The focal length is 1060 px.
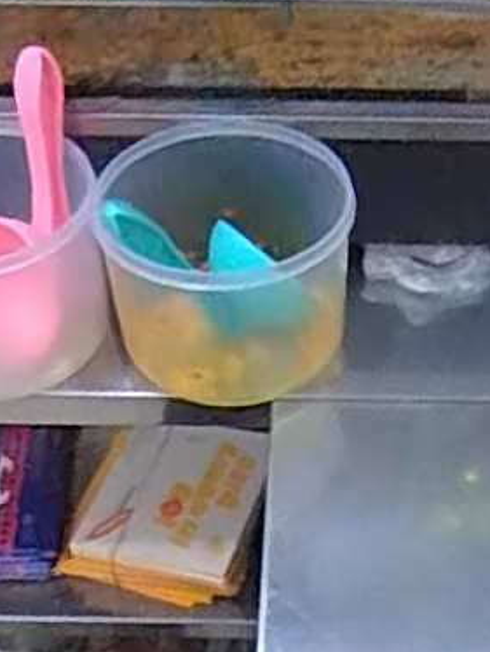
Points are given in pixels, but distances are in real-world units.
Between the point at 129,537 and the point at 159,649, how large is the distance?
191mm

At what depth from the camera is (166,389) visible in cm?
75.3

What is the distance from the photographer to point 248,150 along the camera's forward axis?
2.491ft

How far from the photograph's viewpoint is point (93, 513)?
1046 millimetres

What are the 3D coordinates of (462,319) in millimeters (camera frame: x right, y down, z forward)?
(171, -5, 823)

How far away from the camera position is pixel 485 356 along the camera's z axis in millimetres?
832

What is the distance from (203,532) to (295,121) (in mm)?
430

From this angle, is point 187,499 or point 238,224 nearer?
point 238,224

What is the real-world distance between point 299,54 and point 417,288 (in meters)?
0.19

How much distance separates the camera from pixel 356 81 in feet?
2.59

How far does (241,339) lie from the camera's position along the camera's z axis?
0.75m

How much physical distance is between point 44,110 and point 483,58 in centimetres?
32.2

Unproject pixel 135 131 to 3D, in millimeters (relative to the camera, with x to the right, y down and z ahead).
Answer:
(-76, -135, 764)

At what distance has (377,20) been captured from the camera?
81.4 cm

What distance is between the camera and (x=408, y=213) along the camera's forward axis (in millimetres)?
793

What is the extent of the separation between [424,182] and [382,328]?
4.65 inches

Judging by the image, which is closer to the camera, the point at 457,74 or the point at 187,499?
the point at 457,74

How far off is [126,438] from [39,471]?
95mm

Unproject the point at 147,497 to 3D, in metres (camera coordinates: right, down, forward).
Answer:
(-0.098, 0.173, 1.058)

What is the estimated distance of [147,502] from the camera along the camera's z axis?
1052 millimetres
